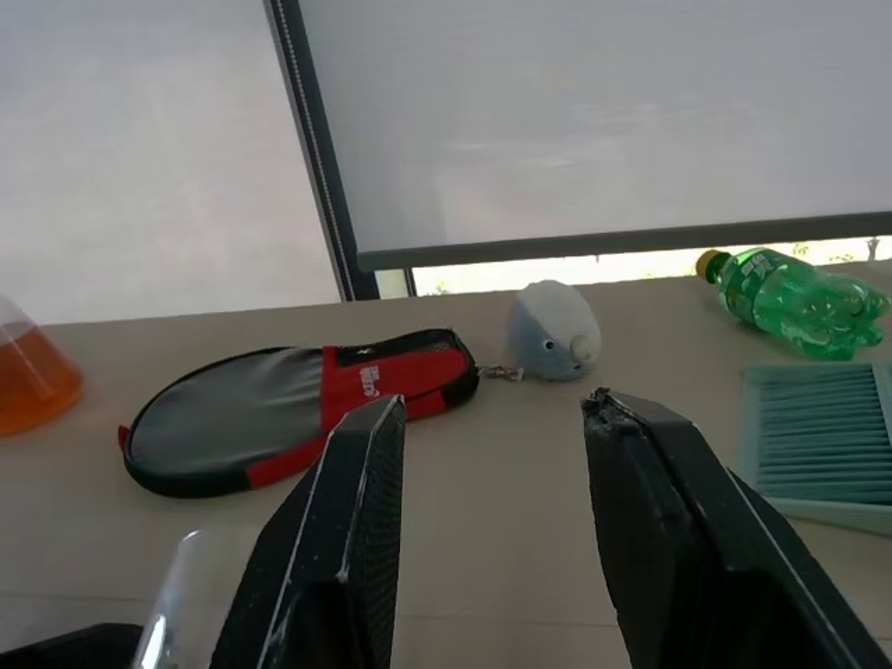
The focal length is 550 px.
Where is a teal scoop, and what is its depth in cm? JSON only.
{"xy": [821, 446], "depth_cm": 31.1}
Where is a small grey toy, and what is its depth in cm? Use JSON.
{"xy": [554, 329], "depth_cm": 40.1}
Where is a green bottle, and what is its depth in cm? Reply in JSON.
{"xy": [795, 297], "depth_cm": 40.5}
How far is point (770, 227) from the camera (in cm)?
65.3
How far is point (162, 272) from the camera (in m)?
0.893
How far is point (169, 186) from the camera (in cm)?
82.9
